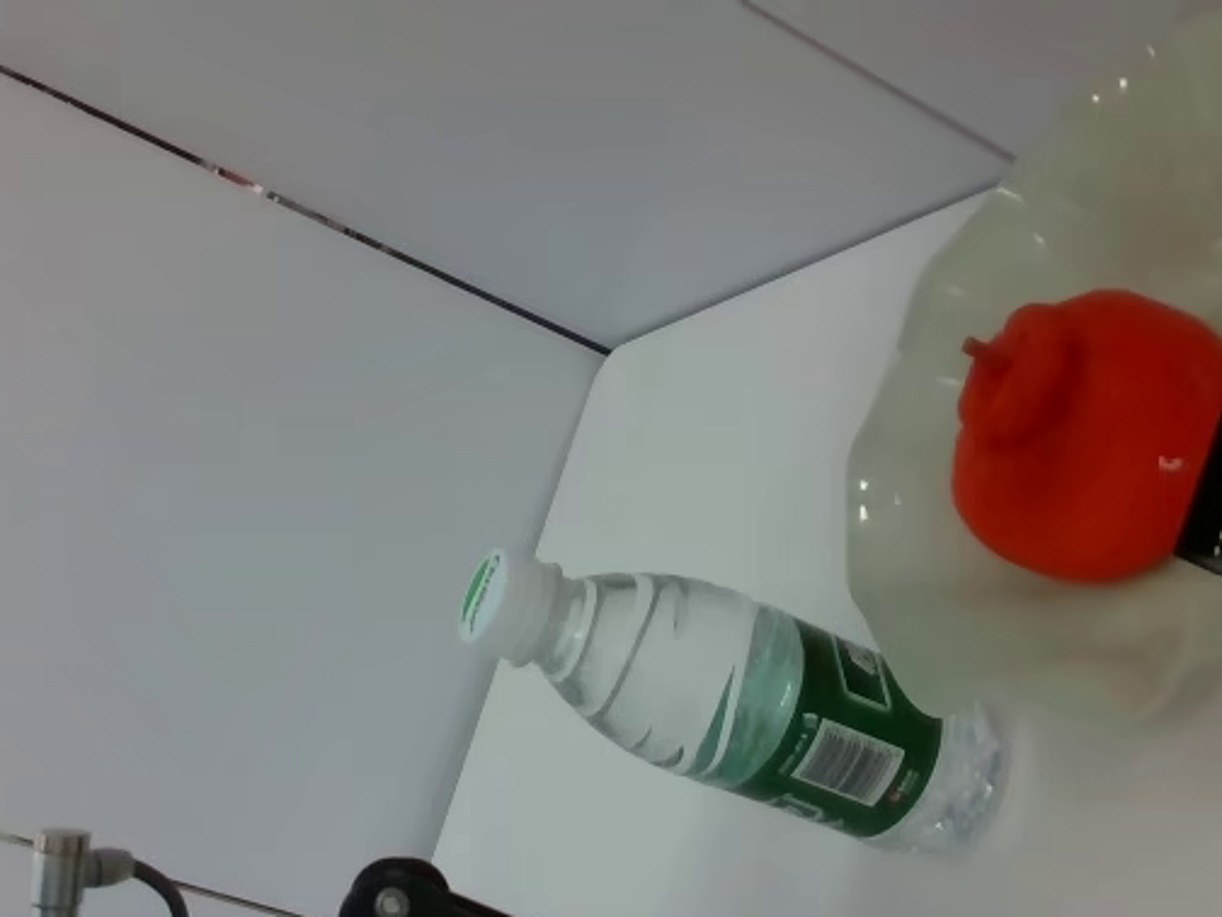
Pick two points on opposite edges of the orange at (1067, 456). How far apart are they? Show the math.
Real size ~ 8.5 cm
Opposite edges: (1030, 569), (1123, 290)
Apparent size = sqrt((1123 - 1030)**2 + (569 - 290)**2) = 294 px
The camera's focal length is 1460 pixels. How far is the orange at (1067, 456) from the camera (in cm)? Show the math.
Distance = focal length * real size / apparent size = 1460 * 8.5 / 294 = 42.2 cm
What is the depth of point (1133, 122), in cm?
46.9
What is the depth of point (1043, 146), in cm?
48.7
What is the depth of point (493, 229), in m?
0.825
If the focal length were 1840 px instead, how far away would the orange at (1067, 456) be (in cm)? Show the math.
Distance = focal length * real size / apparent size = 1840 * 8.5 / 294 = 53.2 cm
